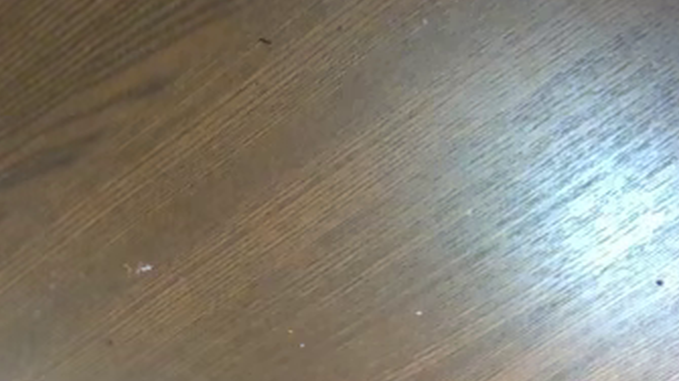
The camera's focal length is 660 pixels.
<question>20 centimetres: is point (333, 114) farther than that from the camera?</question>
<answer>yep</answer>
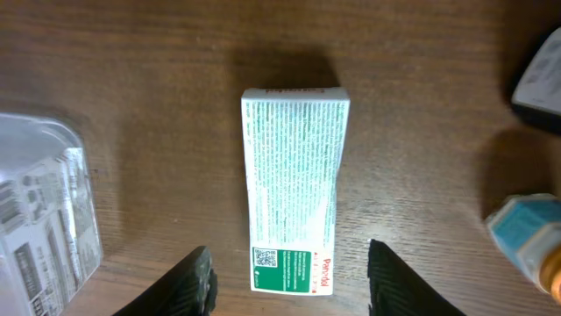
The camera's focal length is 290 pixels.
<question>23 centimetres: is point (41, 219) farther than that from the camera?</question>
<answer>nope</answer>
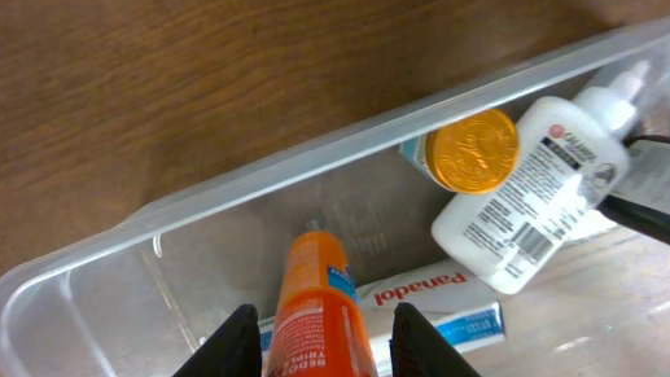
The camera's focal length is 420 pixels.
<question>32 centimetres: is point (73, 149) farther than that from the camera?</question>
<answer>nope</answer>
